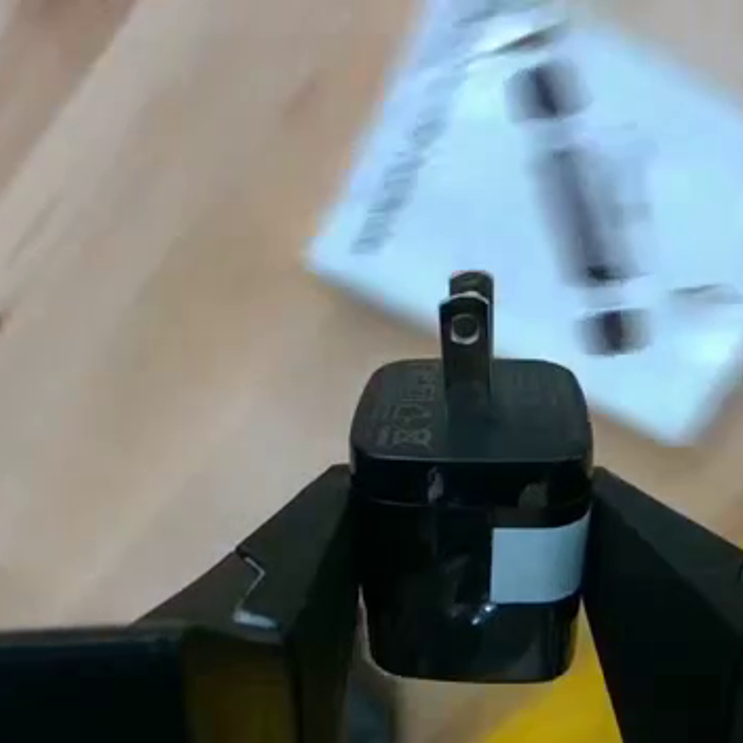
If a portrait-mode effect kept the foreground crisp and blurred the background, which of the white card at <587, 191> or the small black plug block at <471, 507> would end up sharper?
the small black plug block
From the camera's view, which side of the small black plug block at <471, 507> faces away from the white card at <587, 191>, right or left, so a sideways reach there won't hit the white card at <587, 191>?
left
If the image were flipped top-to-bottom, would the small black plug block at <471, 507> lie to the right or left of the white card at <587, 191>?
left
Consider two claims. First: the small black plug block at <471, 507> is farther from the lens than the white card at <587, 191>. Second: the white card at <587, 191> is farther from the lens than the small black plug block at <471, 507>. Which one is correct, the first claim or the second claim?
the second claim
